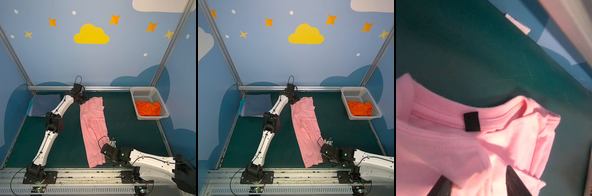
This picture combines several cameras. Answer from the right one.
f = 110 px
> How distant is the surface at (425, 24) from the neck label seen at (471, 121)?
about 9.4 cm
> How distant is the surface at (439, 111) from the surface at (429, 22)?
about 7.5 cm
> How distant is the surface at (511, 181) from the surface at (508, 122)?
about 7.8 cm
